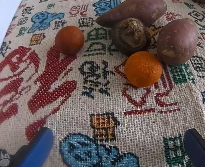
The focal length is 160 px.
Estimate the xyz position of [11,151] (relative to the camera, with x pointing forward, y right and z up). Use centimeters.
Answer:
(11.7, -8.5, -6.1)

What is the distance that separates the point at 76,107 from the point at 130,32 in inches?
3.33

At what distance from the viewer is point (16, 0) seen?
240mm

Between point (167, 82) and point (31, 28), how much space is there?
201 millimetres

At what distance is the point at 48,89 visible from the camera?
0.487 ft

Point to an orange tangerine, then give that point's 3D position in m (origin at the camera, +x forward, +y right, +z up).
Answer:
(143, 69), at (0.123, 0.033, 0.012)

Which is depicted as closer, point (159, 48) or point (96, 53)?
point (159, 48)

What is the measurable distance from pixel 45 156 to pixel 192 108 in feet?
0.40

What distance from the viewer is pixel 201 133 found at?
0.345ft

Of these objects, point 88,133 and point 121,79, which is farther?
point 121,79

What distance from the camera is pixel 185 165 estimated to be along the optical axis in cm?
9.6

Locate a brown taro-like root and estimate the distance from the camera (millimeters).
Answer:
(131, 35), 142 millimeters

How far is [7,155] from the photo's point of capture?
0.379 feet

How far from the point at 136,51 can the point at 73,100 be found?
2.95 inches

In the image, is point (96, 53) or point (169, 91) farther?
point (96, 53)

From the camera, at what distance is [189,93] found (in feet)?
0.42

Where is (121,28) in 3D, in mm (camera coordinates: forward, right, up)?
(146, 18, 54)

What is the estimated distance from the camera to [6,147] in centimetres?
11.9

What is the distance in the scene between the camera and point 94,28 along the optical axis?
191 mm
